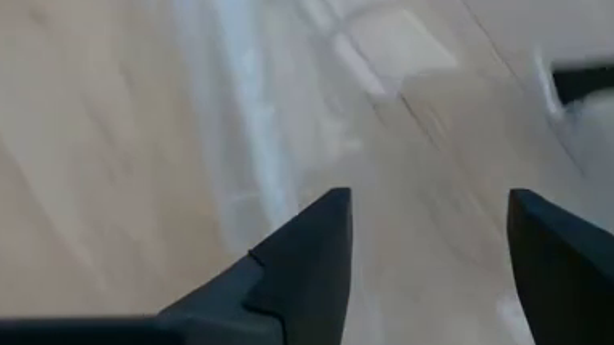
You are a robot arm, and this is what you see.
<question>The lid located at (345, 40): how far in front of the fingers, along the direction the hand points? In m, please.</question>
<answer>0.055</answer>
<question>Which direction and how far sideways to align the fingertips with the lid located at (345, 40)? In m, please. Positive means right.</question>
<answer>-0.022</answer>
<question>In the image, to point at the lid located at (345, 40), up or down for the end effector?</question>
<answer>up</answer>
